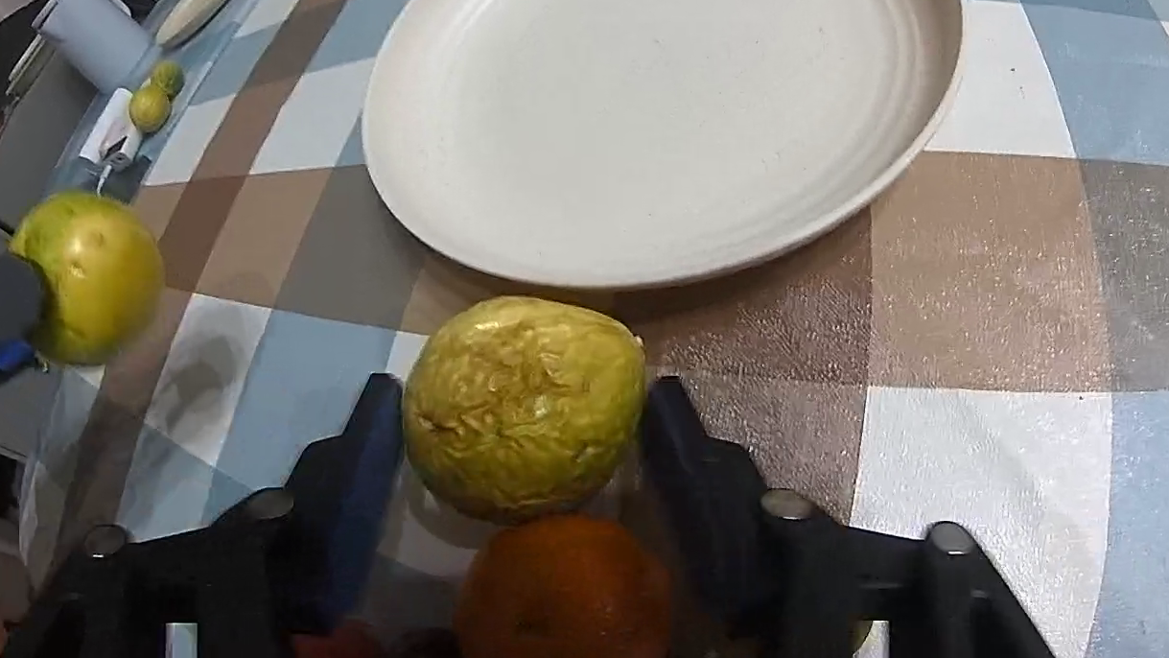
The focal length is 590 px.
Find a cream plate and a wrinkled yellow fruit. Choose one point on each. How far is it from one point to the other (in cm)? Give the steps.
Cream plate: pixel (678, 62), depth ≈ 17.7 cm
Wrinkled yellow fruit: pixel (524, 400), depth ≈ 10.1 cm
Difference in the image plane ≈ 9.9 cm
Depth difference = 17.7 - 10.1 = 7.6 cm
Straight-line distance = √(difference in the image plane² + depth difference²) = √(9.9² + 7.6²) = 12.5 cm
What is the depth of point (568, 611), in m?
0.09
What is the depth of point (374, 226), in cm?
20.6
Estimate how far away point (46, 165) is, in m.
0.92
